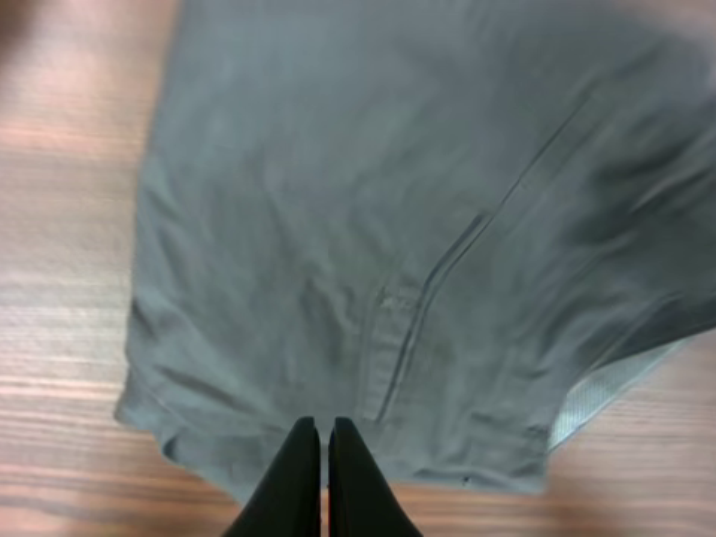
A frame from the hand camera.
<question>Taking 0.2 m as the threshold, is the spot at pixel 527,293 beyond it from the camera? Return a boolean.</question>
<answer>True</answer>
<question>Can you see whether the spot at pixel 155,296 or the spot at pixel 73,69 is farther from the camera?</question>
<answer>spot at pixel 155,296</answer>
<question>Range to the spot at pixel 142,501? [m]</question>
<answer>0.326</answer>
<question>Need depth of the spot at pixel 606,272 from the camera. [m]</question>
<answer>0.296</answer>
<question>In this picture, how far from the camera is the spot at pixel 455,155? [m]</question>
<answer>0.253</answer>
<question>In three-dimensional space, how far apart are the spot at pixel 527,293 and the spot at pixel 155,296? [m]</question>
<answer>0.215</answer>
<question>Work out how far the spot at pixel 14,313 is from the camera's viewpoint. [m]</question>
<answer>0.256</answer>
